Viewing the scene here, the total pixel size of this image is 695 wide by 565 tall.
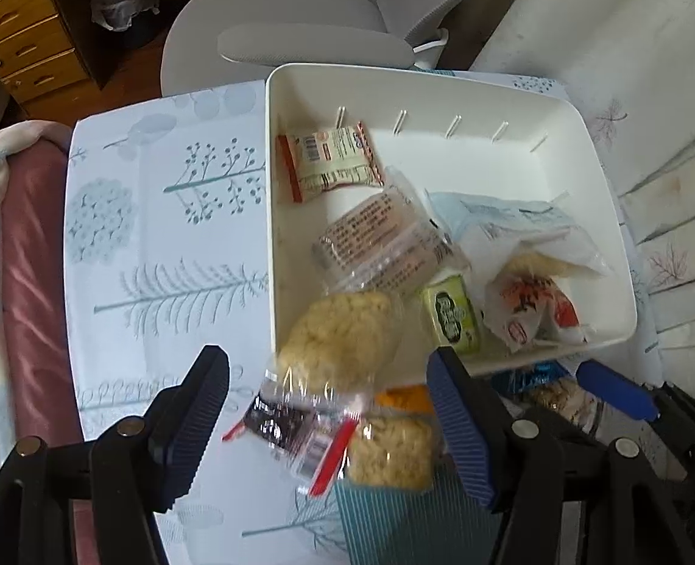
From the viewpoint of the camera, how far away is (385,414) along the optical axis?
28.3 cm

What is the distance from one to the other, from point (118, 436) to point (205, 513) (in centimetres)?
25.6

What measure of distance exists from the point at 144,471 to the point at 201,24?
2.618ft

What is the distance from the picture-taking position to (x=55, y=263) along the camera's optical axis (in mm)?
450

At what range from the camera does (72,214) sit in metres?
0.28

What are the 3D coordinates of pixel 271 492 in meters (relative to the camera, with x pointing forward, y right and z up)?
(0.269, -0.059, -0.173)

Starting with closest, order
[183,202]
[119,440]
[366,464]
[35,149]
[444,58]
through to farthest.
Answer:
[119,440]
[366,464]
[183,202]
[35,149]
[444,58]

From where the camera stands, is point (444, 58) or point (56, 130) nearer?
point (56, 130)

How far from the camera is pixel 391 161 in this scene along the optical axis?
351 millimetres

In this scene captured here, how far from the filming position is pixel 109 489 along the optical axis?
53 mm

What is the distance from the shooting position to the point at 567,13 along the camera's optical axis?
1.060 feet

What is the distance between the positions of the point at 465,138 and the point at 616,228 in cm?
18.7

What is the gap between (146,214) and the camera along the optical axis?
0.30 metres

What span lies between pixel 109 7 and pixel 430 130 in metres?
1.25

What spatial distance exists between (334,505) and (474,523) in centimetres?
13.9

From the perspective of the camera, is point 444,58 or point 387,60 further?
point 444,58

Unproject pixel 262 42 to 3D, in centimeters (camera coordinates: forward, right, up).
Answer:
(33.4, -8.7, 25.4)

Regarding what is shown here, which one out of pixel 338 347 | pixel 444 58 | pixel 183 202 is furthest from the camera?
pixel 444 58

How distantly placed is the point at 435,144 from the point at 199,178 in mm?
238

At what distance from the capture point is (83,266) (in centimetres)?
27.8

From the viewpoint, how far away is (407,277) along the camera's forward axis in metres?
0.29

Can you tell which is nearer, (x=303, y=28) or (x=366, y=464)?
(x=366, y=464)

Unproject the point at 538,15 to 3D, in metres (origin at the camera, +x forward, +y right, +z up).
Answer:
(0.351, 0.257, 0.339)
